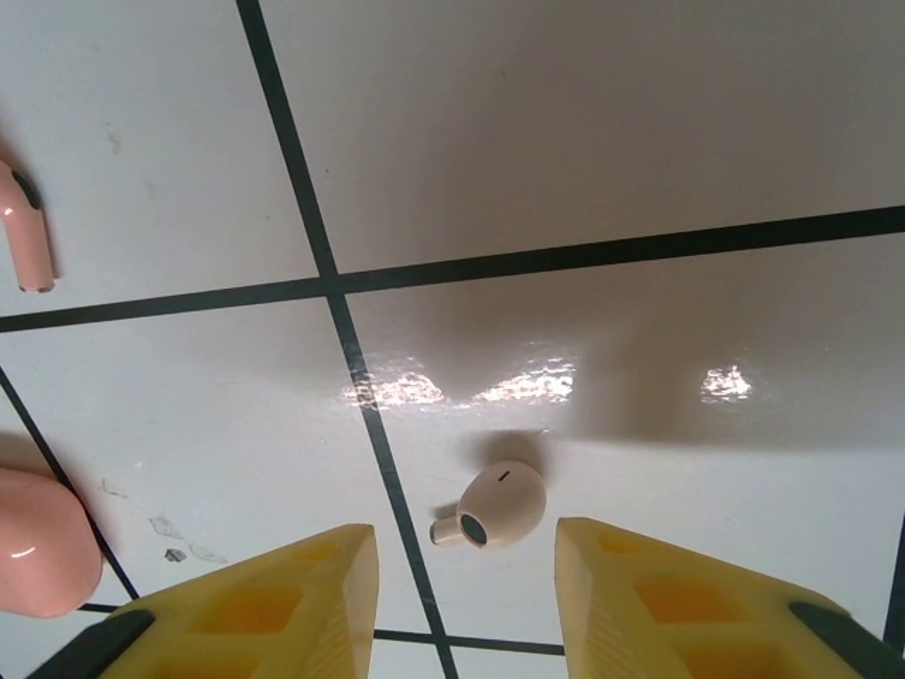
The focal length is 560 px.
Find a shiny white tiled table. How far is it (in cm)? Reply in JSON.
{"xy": [594, 184], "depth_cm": 8.7}
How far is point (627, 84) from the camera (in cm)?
7.9
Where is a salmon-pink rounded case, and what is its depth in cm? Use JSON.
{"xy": [36, 545], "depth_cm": 14.2}
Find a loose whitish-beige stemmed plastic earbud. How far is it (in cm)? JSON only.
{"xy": [498, 505], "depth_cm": 10.6}
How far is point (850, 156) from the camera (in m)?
0.08
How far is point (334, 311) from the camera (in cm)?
10.8
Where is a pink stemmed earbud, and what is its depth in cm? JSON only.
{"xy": [26, 234], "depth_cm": 11.3}
